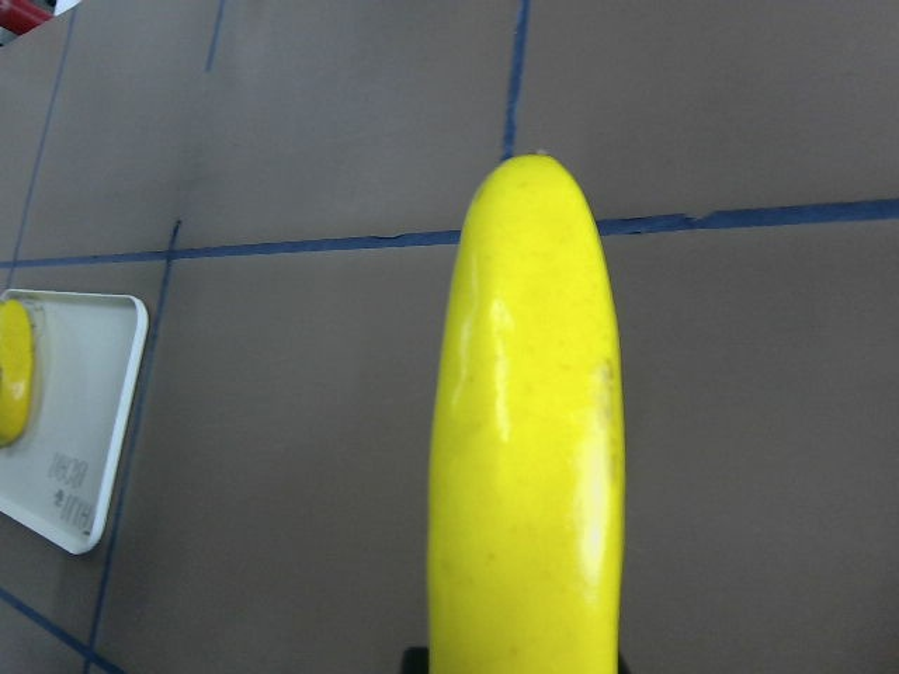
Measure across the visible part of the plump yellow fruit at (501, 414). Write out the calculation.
Physical size ~ 3.7 cm
Edges: (435, 413), (621, 417)
Size in the image = sqrt((621 - 435)**2 + (417 - 413)**2) = 186 px
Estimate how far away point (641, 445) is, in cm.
36.0
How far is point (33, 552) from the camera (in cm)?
72.4
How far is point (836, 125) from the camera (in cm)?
33.4
